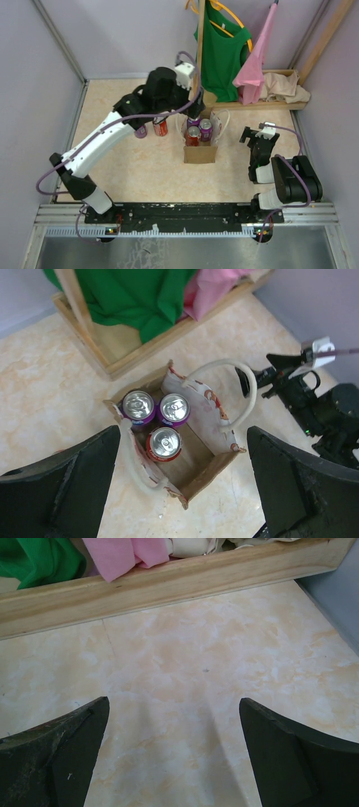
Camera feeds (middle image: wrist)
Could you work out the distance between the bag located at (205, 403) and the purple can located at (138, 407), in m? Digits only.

0.124

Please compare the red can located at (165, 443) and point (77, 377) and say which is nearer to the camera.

red can located at (165, 443)

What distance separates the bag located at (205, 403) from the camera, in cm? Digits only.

41.7

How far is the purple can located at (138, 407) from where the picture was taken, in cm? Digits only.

39.1

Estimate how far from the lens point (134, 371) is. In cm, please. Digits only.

53.2

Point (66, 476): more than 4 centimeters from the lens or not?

yes

